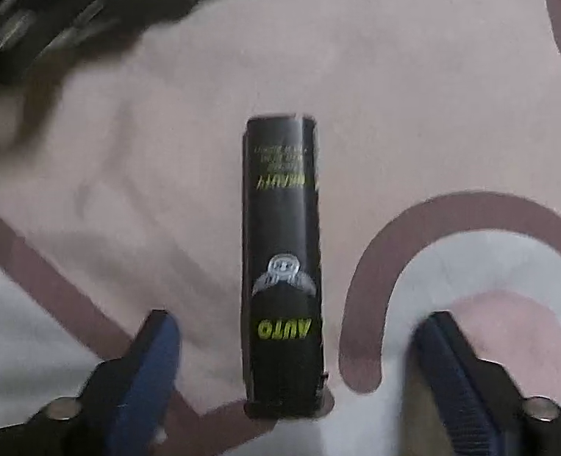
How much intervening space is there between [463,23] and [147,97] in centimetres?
11.6

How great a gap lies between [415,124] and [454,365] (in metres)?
0.08

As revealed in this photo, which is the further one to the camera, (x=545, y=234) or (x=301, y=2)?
(x=301, y=2)

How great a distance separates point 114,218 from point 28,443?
0.08m

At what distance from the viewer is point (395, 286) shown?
127 millimetres

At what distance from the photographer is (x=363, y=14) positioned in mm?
148

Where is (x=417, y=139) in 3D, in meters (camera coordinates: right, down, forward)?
(0.043, -0.028, 0.137)

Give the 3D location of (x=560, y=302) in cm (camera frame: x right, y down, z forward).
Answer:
(8.9, 2.5, 12.4)

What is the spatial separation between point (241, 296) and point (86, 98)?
3.42 inches

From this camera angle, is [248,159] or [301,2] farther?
[301,2]

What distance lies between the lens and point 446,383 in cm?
9.6

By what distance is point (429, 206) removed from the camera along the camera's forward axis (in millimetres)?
132

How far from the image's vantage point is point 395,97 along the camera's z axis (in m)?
0.14

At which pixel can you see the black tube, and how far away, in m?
(284, 264), 0.119 m

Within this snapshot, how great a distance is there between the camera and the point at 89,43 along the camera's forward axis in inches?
5.84

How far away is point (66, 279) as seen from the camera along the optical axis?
13.0 centimetres

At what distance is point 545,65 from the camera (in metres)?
0.14
